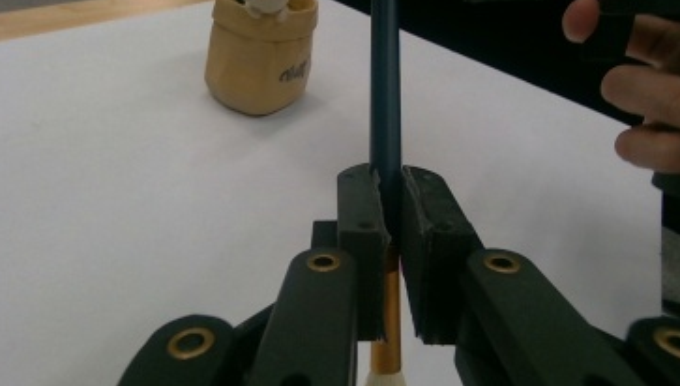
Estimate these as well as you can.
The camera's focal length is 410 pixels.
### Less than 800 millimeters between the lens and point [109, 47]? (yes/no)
yes

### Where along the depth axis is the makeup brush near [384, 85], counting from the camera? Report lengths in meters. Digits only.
0.114

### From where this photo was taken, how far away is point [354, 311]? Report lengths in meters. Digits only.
0.063

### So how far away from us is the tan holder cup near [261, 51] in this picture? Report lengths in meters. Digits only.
0.283

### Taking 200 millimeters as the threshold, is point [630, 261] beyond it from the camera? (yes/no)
yes

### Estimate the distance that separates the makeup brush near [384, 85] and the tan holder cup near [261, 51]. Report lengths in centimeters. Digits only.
19.3

